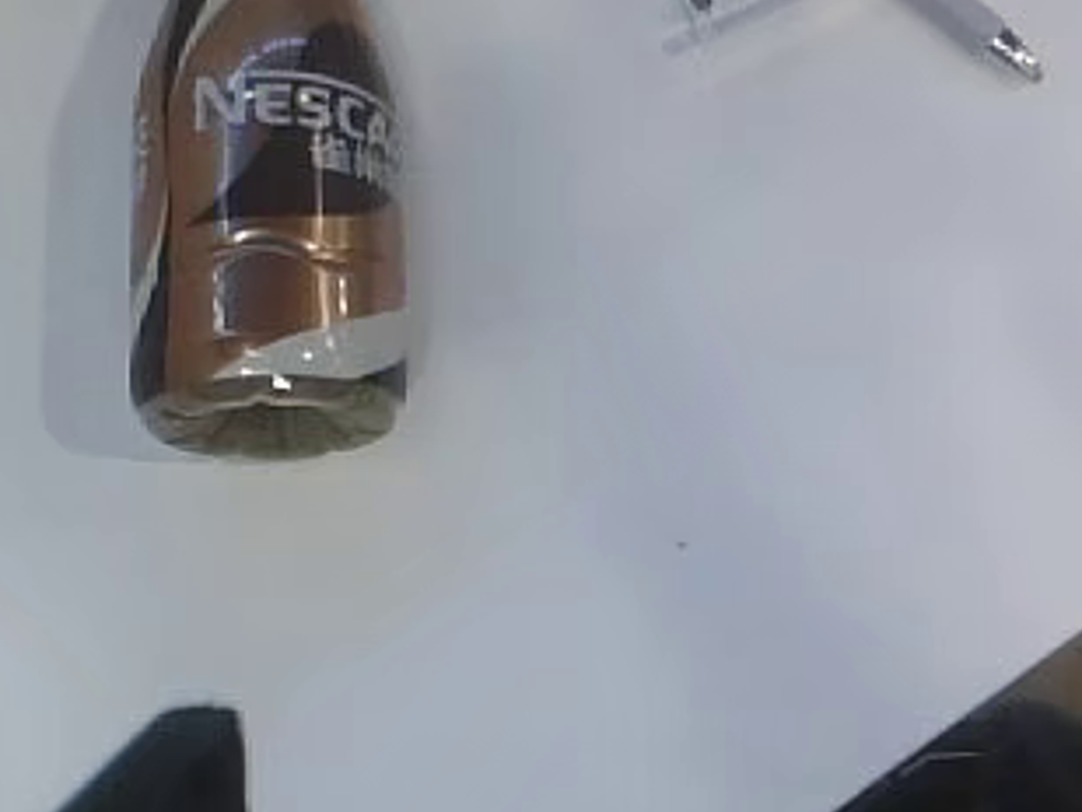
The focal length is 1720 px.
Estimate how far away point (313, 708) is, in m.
0.379
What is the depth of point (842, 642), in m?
0.404
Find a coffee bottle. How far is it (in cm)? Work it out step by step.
Location: (271, 253)
Edges: (141, 94), (390, 94)
Span in pixels = 390 - 141 = 249 px
True span: about 5.2 cm
Depth = focal length * true span / span in pixels = 1720 * 5.2 / 249 = 35.9 cm
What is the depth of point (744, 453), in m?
0.412
